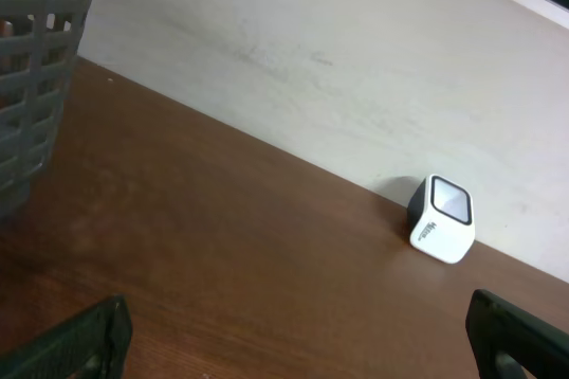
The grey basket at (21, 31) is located 22.9 centimeters from the end effector's fingertips.
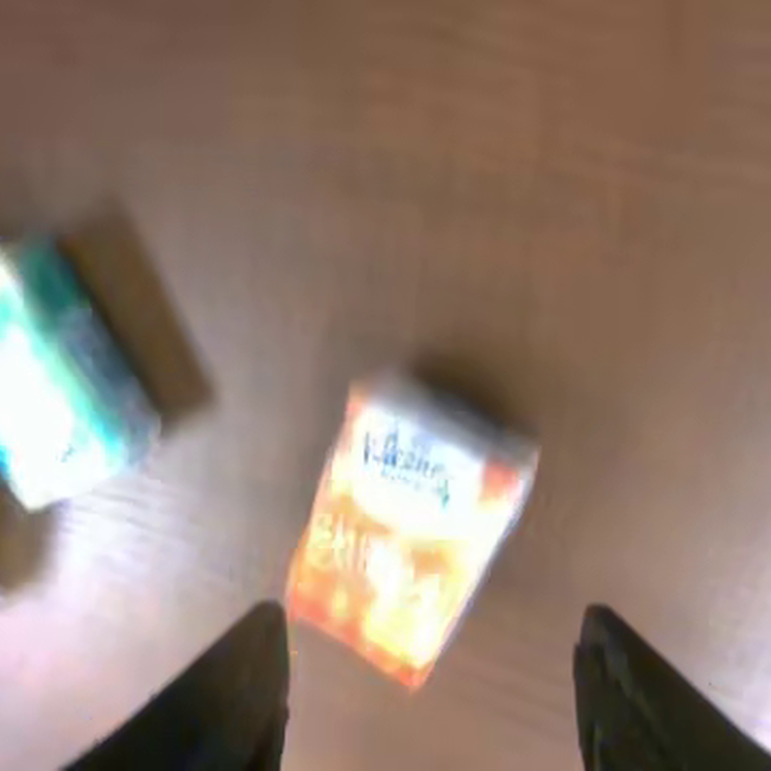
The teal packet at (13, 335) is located 18.8 centimeters from the end effector's fingertips.
